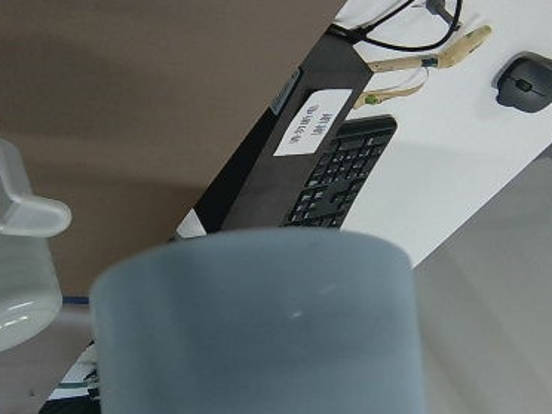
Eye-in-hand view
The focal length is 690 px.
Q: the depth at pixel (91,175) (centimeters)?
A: 49.4 centimeters
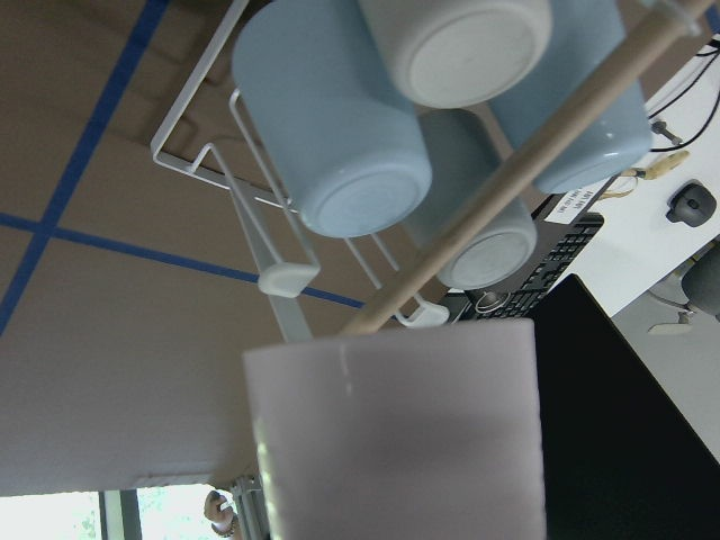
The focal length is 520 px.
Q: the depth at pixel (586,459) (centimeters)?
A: 55.9 centimeters
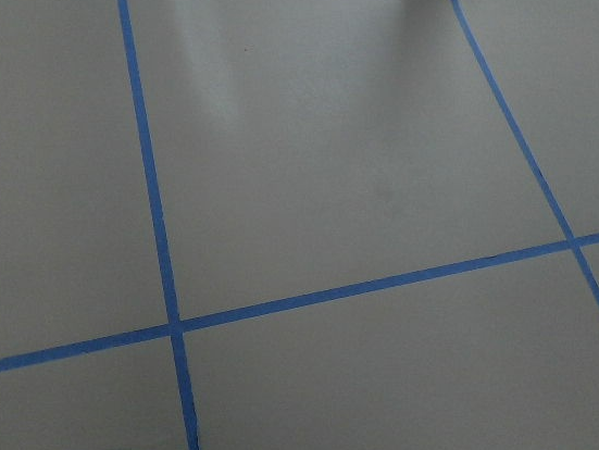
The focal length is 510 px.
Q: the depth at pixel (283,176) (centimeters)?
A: 49.3 centimeters
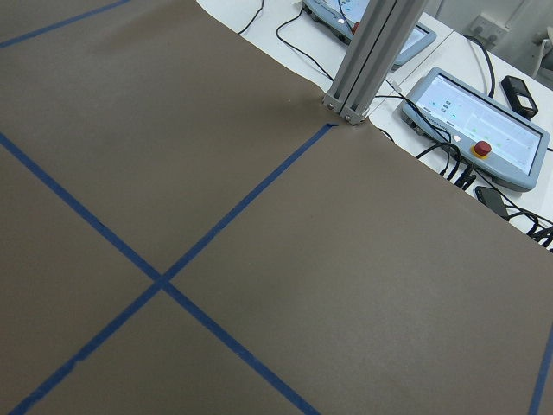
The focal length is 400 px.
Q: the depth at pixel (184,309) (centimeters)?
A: 40.4 centimeters
